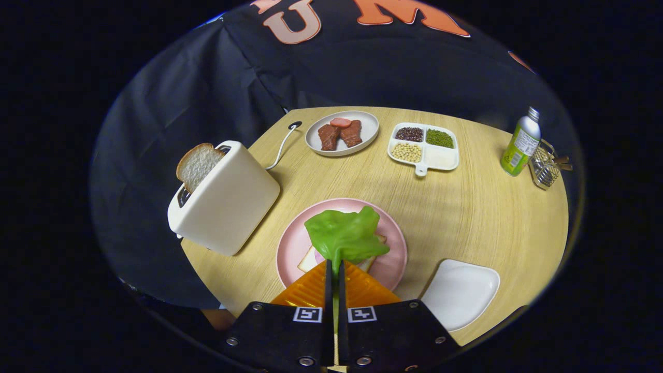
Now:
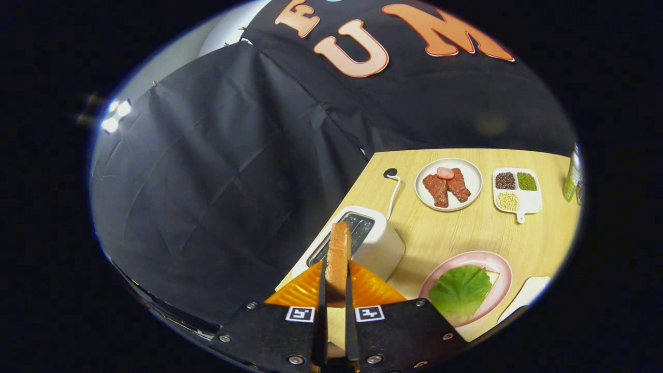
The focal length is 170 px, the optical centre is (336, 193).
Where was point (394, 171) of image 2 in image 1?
[299, 123]
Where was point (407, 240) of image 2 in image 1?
[286, 184]
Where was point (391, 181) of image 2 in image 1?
[292, 131]
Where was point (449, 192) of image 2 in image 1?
[340, 140]
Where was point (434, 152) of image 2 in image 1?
[343, 108]
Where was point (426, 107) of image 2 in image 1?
[347, 68]
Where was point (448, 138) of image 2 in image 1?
[367, 98]
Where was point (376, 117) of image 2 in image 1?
[301, 78]
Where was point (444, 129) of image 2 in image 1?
[363, 90]
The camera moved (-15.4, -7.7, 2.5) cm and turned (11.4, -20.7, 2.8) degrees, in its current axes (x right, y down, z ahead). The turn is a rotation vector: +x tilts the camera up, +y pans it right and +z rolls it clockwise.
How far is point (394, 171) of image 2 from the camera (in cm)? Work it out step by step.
Same point in image 1: (299, 123)
Lens distortion: too large to triangulate
Depth by eye ≈ 61.5 cm
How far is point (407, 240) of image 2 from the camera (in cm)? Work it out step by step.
Same point in image 1: (286, 184)
Lens distortion: too large to triangulate
Depth by eye ≈ 39.5 cm
